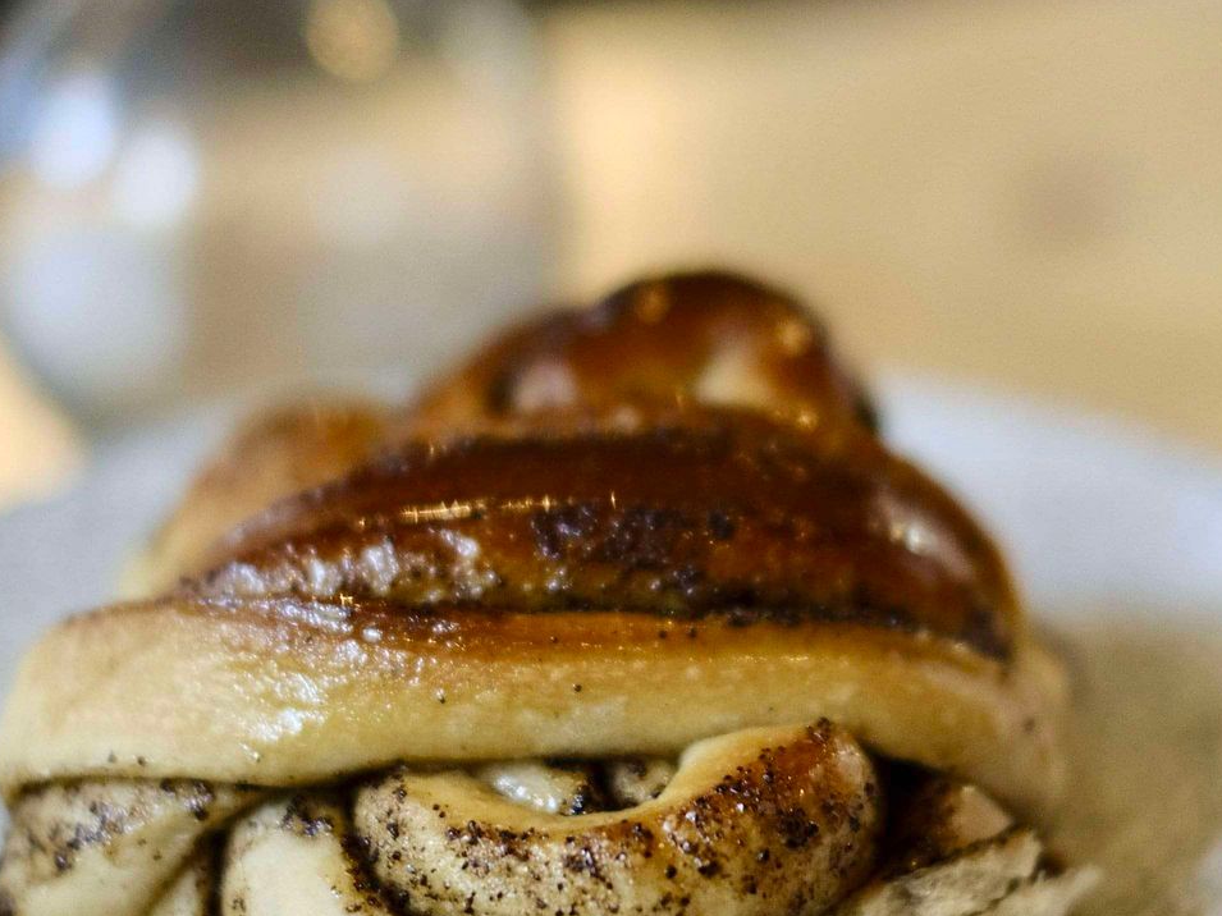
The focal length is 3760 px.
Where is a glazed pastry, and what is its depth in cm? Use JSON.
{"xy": [549, 755], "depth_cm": 39.1}
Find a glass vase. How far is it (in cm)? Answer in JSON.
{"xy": [251, 88], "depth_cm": 55.3}
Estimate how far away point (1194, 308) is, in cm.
62.6
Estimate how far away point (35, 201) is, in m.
0.553
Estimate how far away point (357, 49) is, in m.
0.557
